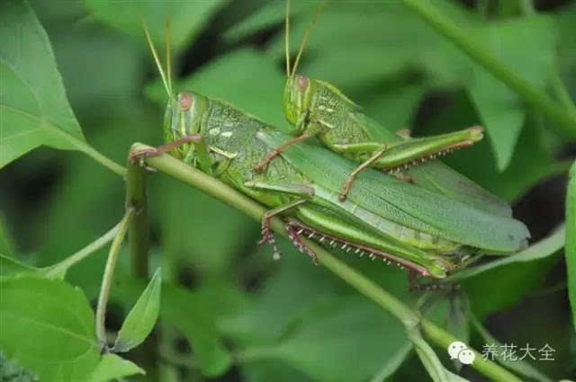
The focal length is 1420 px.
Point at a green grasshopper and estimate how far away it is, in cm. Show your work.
Location: (319, 187)
Edges: (165, 122), (510, 252)
Apparent span = sqrt((510 - 165)**2 + (252 - 122)**2) = 369 px
Real span ~ 6.2 cm
Depth = focal length * real span / apparent span = 1420 * 6.2 / 369 = 23.9 cm
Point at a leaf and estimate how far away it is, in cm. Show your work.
Location: (525, 65)
Edges: (498, 167), (528, 18)
Apparent span = sqrt((528 - 498)**2 + (167 - 18)**2) = 152 px
Real span ~ 2.8 cm
Depth = focal length * real span / apparent span = 1420 * 2.8 / 152 = 26.2 cm
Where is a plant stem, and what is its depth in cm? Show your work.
Location: (109, 276)
Edges: (98, 341), (127, 209)
Apparent span = sqrt((127 - 98)**2 + (341 - 209)**2) = 135 px
Real span ~ 2.0 cm
Depth = focal length * real span / apparent span = 1420 * 2.0 / 135 = 21.0 cm
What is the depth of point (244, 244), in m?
0.30
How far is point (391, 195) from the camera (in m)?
0.24
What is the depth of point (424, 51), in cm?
28.6
